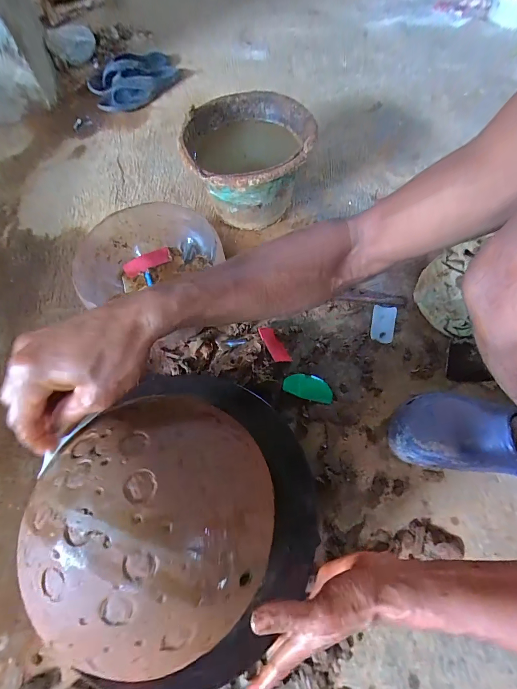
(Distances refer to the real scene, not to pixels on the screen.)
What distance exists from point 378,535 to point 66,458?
411 mm

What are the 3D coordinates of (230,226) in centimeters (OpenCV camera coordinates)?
(-6.0, -25.3, 71.6)

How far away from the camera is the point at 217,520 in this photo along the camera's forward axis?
0.833 ft

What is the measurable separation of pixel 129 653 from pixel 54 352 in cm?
21.1

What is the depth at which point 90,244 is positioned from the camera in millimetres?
591

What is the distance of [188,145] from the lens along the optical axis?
69.0 centimetres

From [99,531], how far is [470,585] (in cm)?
30.2

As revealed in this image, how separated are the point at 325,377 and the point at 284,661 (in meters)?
0.356

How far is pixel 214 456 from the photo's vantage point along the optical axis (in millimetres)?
280

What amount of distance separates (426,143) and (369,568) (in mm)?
955

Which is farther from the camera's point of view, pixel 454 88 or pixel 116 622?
pixel 454 88

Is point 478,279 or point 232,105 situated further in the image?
point 232,105

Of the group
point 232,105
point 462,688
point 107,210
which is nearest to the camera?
point 462,688

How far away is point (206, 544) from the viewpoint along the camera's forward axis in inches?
9.54

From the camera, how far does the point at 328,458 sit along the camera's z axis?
0.504 metres

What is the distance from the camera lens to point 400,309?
61.1cm

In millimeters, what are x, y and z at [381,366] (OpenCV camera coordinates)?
(209, 37, 568)

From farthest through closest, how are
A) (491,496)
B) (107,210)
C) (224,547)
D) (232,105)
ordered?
1. (107,210)
2. (232,105)
3. (491,496)
4. (224,547)

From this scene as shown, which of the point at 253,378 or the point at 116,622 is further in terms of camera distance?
the point at 253,378

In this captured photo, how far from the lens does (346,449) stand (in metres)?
0.511

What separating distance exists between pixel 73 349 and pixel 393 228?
11.06 inches

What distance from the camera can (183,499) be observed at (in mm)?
247

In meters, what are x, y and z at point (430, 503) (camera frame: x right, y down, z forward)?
(0.246, 0.228, 0.478)
